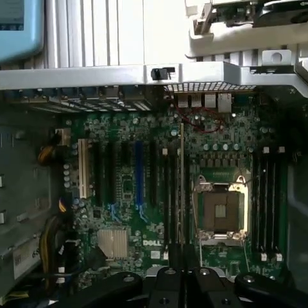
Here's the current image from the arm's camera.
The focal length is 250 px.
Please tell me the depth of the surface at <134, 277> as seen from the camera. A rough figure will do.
10cm.
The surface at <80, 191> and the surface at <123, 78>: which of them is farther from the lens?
The surface at <80, 191>.
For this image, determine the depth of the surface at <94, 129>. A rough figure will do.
38cm.
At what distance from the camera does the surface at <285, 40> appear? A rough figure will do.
35cm.
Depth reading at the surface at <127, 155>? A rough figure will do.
38cm.
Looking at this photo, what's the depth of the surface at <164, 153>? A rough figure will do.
35cm.
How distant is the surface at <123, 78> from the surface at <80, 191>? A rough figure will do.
22cm.
